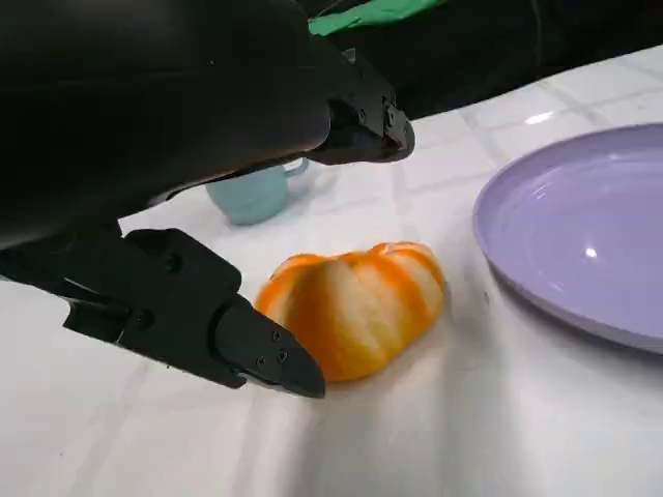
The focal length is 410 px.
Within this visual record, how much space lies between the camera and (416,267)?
22.2 cm

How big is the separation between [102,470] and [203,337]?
0.582 feet

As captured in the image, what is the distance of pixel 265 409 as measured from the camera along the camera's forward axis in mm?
216

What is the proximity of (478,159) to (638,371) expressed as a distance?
24.9cm

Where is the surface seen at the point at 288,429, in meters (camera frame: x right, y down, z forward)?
(-0.024, 0.089, 0.202)

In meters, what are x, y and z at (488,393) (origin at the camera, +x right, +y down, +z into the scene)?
(0.070, 0.067, 0.187)

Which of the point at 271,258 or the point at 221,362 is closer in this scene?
the point at 221,362

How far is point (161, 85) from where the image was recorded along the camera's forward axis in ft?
0.200

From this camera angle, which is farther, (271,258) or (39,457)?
(271,258)

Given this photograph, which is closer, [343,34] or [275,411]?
[275,411]

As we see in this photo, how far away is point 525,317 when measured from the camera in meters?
0.218

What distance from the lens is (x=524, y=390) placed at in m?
0.183

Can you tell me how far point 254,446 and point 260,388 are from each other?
3.6 centimetres

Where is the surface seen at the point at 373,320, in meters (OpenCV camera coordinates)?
(0.018, 0.035, 0.202)

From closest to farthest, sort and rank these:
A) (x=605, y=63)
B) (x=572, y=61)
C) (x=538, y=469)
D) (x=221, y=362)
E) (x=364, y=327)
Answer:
(x=221, y=362) < (x=538, y=469) < (x=364, y=327) < (x=605, y=63) < (x=572, y=61)

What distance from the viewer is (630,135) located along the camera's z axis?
27.3cm

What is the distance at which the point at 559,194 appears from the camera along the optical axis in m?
0.273

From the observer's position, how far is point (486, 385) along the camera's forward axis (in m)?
0.191

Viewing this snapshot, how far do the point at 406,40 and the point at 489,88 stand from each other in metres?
0.158

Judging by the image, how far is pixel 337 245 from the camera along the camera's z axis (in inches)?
12.97

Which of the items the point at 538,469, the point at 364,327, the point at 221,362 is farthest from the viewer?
the point at 364,327

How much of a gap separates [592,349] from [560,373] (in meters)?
0.020

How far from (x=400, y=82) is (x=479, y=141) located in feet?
1.057
